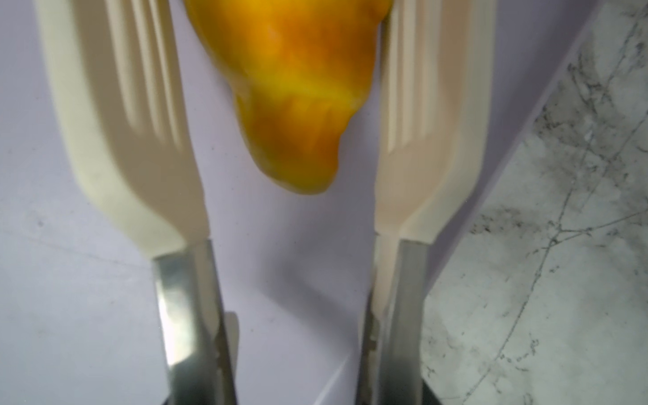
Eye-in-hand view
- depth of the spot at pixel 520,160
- 0.132 m
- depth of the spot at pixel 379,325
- 0.066 m
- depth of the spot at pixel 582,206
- 0.145 m
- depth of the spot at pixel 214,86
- 0.097 m
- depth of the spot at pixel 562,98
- 0.129 m
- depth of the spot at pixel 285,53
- 0.069 m
